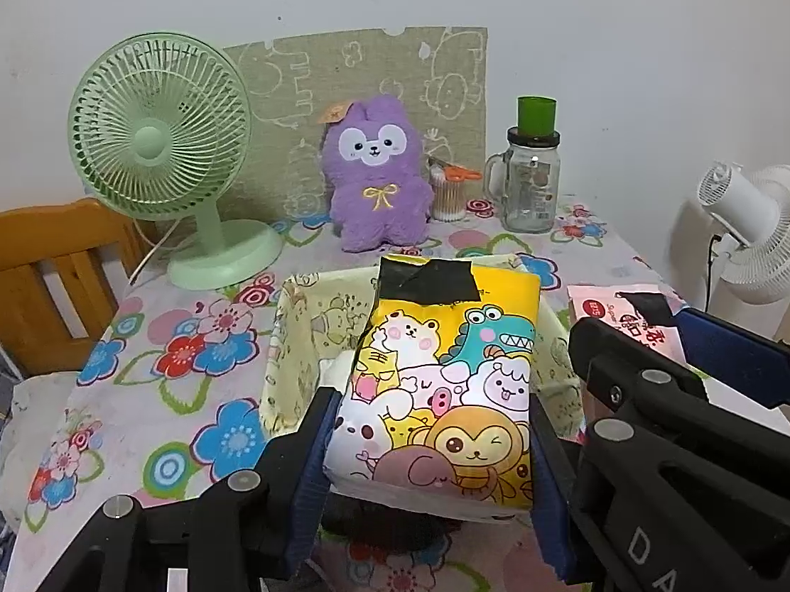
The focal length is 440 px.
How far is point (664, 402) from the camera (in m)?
0.075
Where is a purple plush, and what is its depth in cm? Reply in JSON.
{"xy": [369, 160], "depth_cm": 55.8}
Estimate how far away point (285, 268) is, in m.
0.557
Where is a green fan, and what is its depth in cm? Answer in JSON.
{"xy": [160, 111], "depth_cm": 35.7}
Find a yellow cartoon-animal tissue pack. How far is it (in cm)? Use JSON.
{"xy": [433, 419], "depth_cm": 10.2}
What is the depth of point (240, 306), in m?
0.486
